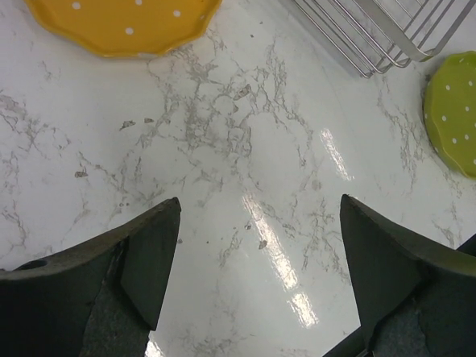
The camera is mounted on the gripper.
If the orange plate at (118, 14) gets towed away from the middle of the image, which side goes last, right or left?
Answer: right
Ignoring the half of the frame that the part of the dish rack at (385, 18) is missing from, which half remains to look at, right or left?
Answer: right
